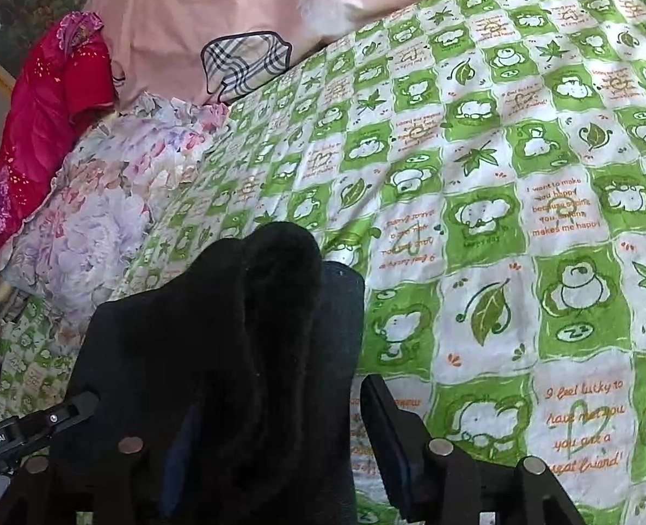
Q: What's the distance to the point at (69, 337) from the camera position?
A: It's about 0.397 m away.
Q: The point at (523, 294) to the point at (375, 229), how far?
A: 0.093 m or so.
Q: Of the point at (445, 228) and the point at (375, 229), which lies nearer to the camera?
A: The point at (445, 228), I think.
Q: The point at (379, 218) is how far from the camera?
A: Estimated at 0.191 m.
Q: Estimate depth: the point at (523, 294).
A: I'd say 0.118 m.
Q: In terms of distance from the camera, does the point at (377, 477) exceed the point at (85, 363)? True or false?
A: false
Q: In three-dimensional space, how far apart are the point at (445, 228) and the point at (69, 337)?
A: It comes to 0.523 m.
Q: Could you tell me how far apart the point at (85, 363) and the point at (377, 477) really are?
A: I'd say 0.225 m.
